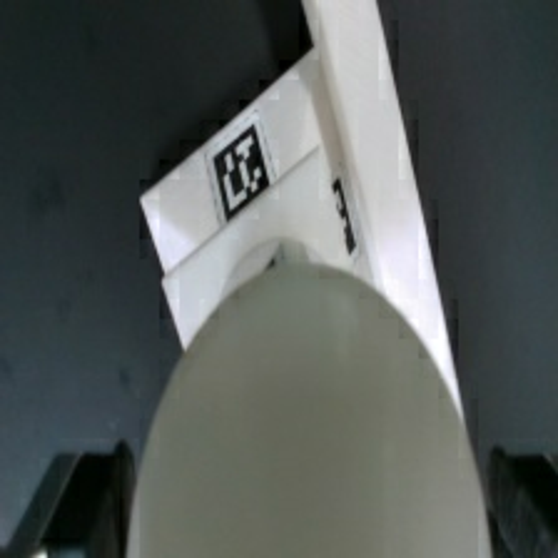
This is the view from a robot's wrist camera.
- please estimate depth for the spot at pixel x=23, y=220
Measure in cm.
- approx. 18 cm
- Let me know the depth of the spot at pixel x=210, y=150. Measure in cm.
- approx. 17 cm
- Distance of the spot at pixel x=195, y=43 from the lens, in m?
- approx. 0.17 m
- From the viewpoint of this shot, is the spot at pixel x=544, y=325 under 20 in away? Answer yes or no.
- yes
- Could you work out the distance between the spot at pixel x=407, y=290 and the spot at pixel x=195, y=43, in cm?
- approx. 11 cm
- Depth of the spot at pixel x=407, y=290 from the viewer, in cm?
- approx. 16 cm
